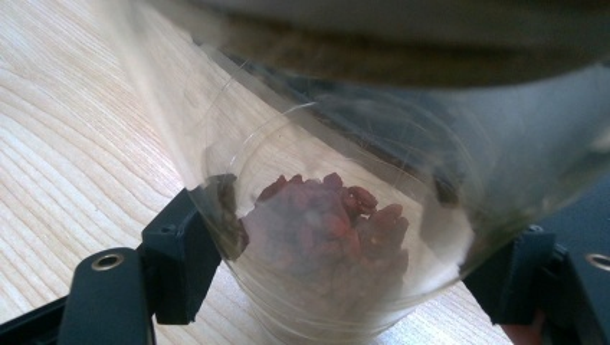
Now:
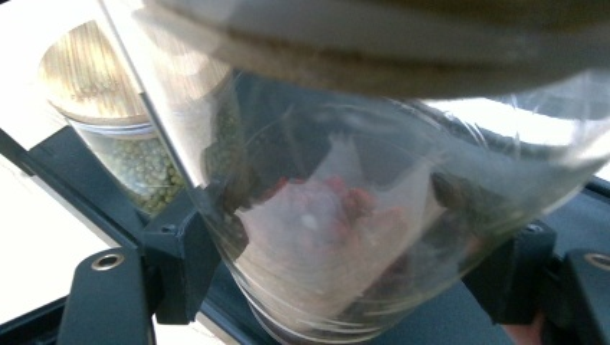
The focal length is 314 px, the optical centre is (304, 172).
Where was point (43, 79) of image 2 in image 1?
out of view
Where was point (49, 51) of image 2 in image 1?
out of view
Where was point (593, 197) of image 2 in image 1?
out of view
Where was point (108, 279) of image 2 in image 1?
on the gripper
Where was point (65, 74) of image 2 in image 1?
out of view
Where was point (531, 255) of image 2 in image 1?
on the gripper
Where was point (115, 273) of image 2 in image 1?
on the gripper
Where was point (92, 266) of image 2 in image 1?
on the gripper
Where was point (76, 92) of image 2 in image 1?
out of view
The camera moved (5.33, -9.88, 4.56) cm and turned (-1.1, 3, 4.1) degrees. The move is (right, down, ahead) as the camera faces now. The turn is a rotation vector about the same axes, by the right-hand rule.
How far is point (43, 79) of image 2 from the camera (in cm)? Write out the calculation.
Same point in image 1: out of view, so can't triangulate
Depth by eye ≈ 11.3 cm
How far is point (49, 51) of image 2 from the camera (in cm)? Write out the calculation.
Same point in image 1: out of view, so can't triangulate
Depth by eye ≈ 12.0 cm
